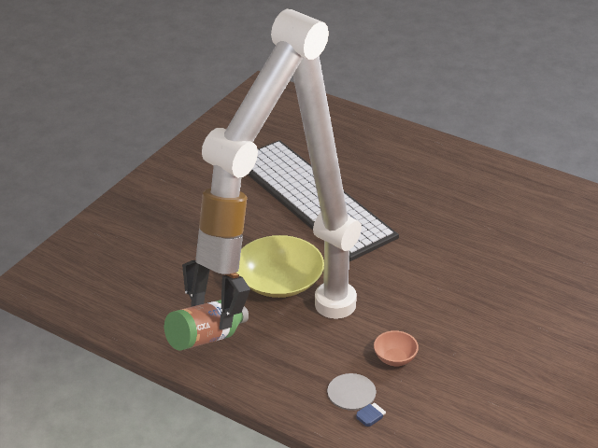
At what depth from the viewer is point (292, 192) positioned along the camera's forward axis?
2656 millimetres

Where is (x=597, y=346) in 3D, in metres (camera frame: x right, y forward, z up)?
(0.566, 2.302, -0.233)

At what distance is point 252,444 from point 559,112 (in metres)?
1.89

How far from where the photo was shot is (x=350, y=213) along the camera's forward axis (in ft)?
8.53

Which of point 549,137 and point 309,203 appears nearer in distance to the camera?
point 309,203

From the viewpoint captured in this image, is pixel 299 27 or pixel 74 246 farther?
pixel 74 246

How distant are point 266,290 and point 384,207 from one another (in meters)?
0.37

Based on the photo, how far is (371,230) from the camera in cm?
255.3

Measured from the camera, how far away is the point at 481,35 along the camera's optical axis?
15.760 ft

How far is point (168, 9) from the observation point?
4.97 meters

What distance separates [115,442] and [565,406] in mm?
1381

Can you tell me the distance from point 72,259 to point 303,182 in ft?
1.76

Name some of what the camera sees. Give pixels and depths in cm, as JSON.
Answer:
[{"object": "plug", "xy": [370, 414], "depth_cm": 215.2}, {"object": "coaster", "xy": [351, 391], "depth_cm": 220.6}]

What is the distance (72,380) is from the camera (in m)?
3.33

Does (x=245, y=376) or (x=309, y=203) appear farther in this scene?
(x=309, y=203)

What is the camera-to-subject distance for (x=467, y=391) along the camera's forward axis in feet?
7.25

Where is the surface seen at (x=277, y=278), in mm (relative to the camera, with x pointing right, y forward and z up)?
(-42, 2451, -110)

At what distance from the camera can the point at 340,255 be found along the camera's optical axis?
7.485ft
